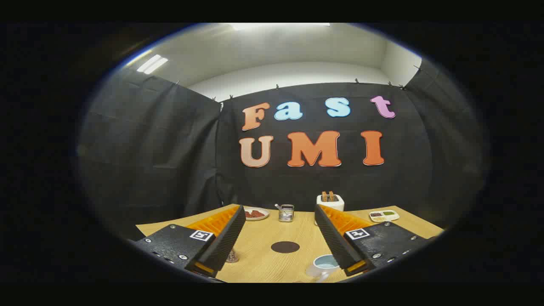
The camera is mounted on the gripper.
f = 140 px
Where along the depth axis is the wooden table near (263,259), counting from the camera in m? Return JSON.
=> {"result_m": 0.352}
If I'm looking through this camera, how far away is the metal holder near (286,213) in m? Return JSON.
=> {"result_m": 0.751}
The coaster near (285,247): more than 0.32 m from the lens or not? Return JSON.
=> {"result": true}
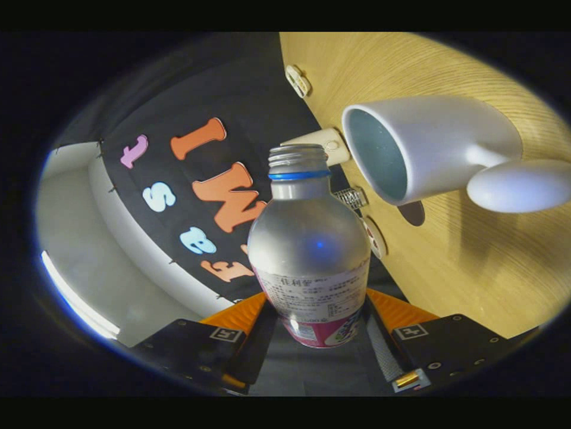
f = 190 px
Where along the depth axis is the white cup near (432,145), counting from the camera in m? Return JSON.
=> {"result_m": 0.060}
If I'm looking through this camera, how far away is the uncapped bottle near (310,251) in m? Return JSON.
=> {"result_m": 0.081}
The surface at (270,220): more than 0.15 m from the lens or not? Return JSON.
=> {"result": false}
